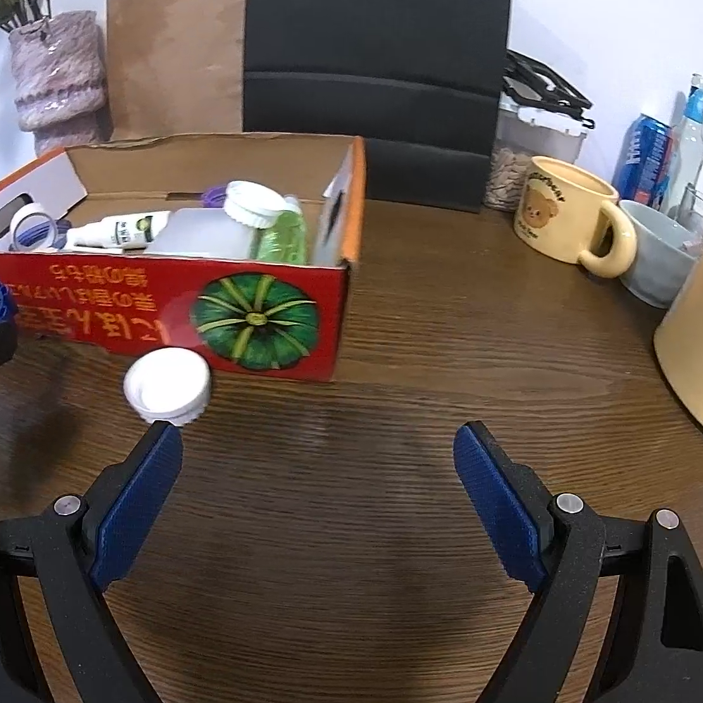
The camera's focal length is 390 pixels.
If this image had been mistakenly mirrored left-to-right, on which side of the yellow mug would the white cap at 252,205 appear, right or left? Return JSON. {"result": "right"}
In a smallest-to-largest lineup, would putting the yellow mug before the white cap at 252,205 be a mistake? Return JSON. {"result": "yes"}
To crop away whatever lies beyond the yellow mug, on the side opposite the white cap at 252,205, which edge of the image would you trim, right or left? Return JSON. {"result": "right"}
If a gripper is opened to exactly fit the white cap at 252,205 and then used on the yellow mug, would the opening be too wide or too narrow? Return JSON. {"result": "too narrow"}
